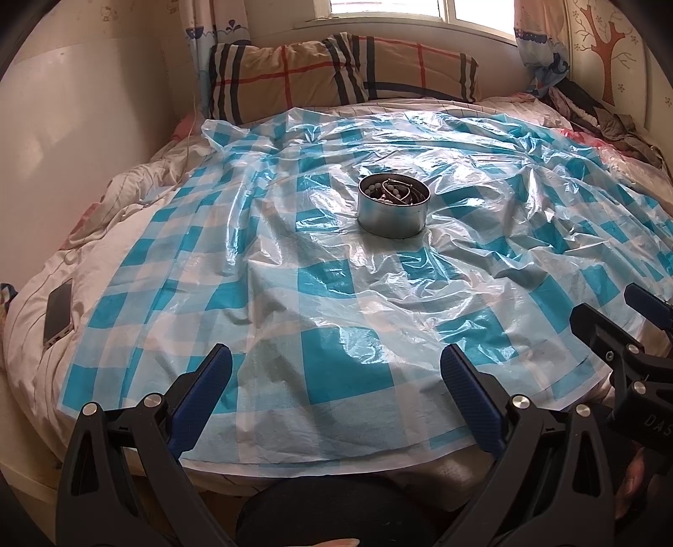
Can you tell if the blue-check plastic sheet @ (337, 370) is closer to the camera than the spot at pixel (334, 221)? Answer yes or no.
yes
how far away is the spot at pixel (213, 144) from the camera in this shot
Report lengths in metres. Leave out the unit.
0.618
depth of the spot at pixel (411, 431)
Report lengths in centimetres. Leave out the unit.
13.2
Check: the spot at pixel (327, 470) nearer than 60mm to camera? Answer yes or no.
no
